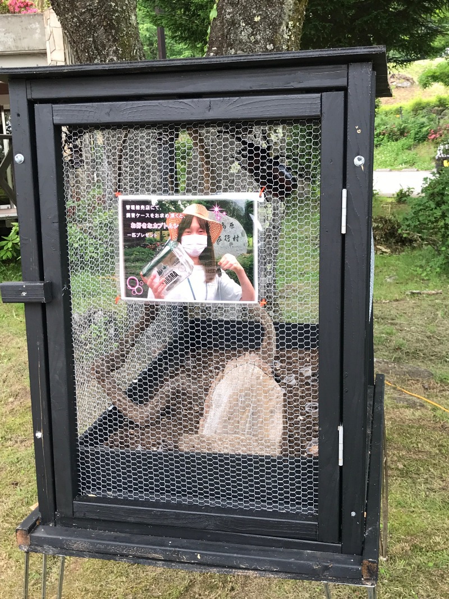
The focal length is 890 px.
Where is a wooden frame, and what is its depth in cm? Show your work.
Pixel: (60, 282)
Opposite edges: (171, 103), (218, 527)
Apparent size = sqrt((218 - 171)**2 + (527 - 103)**2) = 427 px
True size ~ 92.5 cm
Depth = focal length * true size / apparent size = 890 * 92.5 / 427 = 192.8 cm
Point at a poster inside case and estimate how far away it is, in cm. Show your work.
Pixel: (189, 248)
Opposite edges: (119, 246), (257, 248)
Apparent size = sqrt((257 - 119)**2 + (248 - 246)**2) = 138 px
True size ~ 29.4 cm
Depth = focal length * true size / apparent size = 890 * 29.4 / 138 = 189.6 cm
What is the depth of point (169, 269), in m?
1.910
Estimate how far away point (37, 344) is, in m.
2.042
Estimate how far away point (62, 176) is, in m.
1.979
